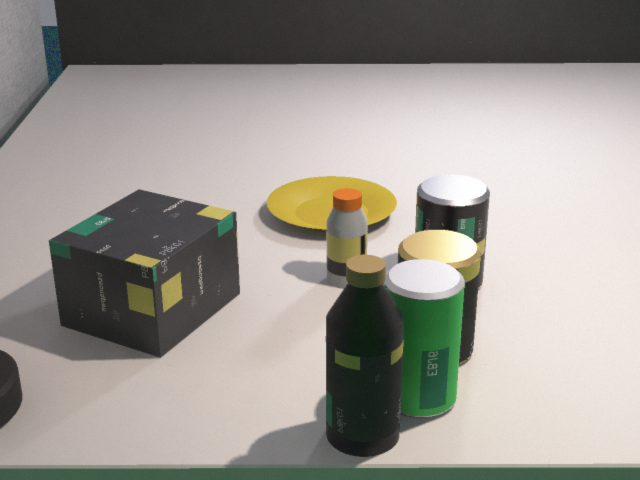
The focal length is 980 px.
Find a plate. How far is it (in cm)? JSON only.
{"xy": [316, 200], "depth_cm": 122.7}
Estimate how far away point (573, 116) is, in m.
1.52
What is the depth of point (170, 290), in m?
0.91
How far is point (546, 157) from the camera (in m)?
1.37
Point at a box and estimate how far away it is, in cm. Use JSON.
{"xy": [146, 270], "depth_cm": 87.7}
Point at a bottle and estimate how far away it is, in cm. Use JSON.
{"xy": [364, 362], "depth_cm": 74.5}
